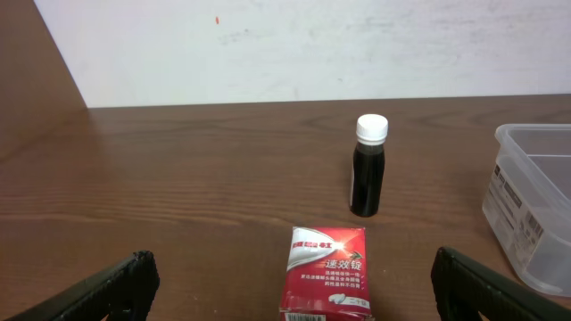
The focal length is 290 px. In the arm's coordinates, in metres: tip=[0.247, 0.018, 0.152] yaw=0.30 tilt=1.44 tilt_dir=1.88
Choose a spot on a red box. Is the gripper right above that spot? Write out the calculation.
Red box: pixel (326, 290)
Spot straight below the gripper: below the image
Error right in the image ≈ 0.022 m
Error up in the image ≈ 0.054 m
Image right, in the arm's axes = (cos(yaw), sin(yaw)) = (cos(0.30), sin(0.30)) = (0.955, 0.296)
Image up, in the arm's axes = (-sin(yaw), cos(yaw)) = (-0.296, 0.955)
Move = error right × image right + error up × image up = 0.022 × (0.955, 0.296) + 0.054 × (-0.296, 0.955) = (0.005, 0.058) m
Target = tip + move = (0.247, 0.018) + (0.005, 0.058) = (0.252, 0.076) m
Length of the move = √(0.005² + 0.058²) = 0.058 m
Lined up (within 0.02 m)? 0.058 ≥ 0.02, so no
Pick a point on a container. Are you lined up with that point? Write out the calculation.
Container: pixel (526, 208)
Spot straight below the gripper: below the image
Error right in the image ≈ 0.189 m
Error up in the image ≈ 0.111 m
Image right, in the arm's axes = (cos(yaw), sin(yaw)) = (cos(0.30), sin(0.30)) = (0.955, 0.296)
Image up, in the arm's axes = (-sin(yaw), cos(yaw)) = (-0.296, 0.955)
Move = error right × image right + error up × image up = 0.189 × (0.955, 0.296) + 0.111 × (-0.296, 0.955) = (0.148, 0.162) m
Target = tip + move = (0.247, 0.018) + (0.148, 0.162) = (0.395, 0.180) m
Length of the move = √(0.148² + 0.162²) = 0.219 m
Lined up (within 0.02 m)? 0.219 ≥ 0.02, so no
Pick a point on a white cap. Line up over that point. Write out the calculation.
White cap: pixel (371, 123)
Spot straight below the gripper: below the image
Error right in the image ≈ 0.078 m
Error up in the image ≈ 0.187 m
Image right, in the arm's axes = (cos(yaw), sin(yaw)) = (cos(0.30), sin(0.30)) = (0.955, 0.296)
Image up, in the arm's axes = (-sin(yaw), cos(yaw)) = (-0.296, 0.955)
Move = error right × image right + error up × image up = 0.078 × (0.955, 0.296) + 0.187 × (-0.296, 0.955) = (0.019, 0.202) m
Target = tip + move = (0.247, 0.018) + (0.019, 0.202) = (0.266, 0.220) m
Length of the move = √(0.019² + 0.202²) = 0.203 m
Lined up before moving (within 0.02 m)? 0.203 ≥ 0.02, so no
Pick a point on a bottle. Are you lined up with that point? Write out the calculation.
Bottle: pixel (368, 155)
Spot straight below the gripper: below the image
Error right in the image ≈ 0.077 m
Error up in the image ≈ 0.184 m
Image right, in the arm's axes = (cos(yaw), sin(yaw)) = (cos(0.30), sin(0.30)) = (0.955, 0.296)
Image up, in the arm's axes = (-sin(yaw), cos(yaw)) = (-0.296, 0.955)
Move = error right × image right + error up × image up = 0.077 × (0.955, 0.296) + 0.184 × (-0.296, 0.955) = (0.019, 0.199) m
Target = tip + move = (0.247, 0.018) + (0.019, 0.199) = (0.266, 0.217) m
Length of the move = √(0.019² + 0.199²) = 0.200 m
Lined up (within 0.02 m)? 0.200 ≥ 0.02, so no
